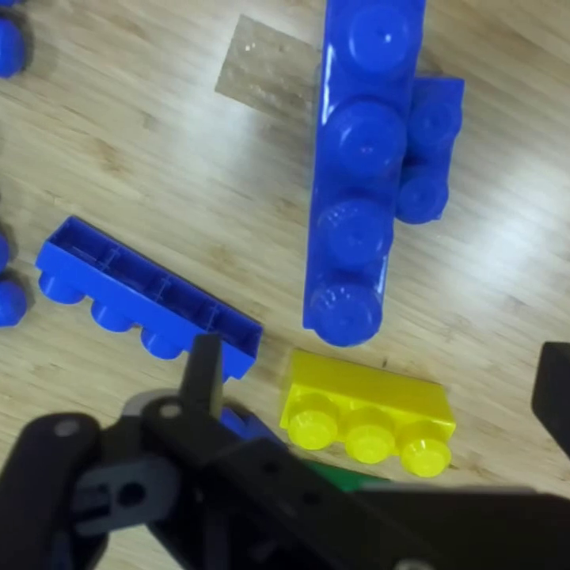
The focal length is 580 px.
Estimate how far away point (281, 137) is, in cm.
29.8
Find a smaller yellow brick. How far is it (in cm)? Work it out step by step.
Pixel: (366, 404)
Edges: (283, 394), (451, 436)
Size in the image = sqrt((451 - 283)**2 + (436 - 394)**2) = 173 px
Actual size ~ 9.6 cm
Distance = focal length * actual size / size in the image = 580 * 9.6 / 173 = 32.2 cm
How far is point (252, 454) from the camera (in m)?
0.09
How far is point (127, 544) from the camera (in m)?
0.43
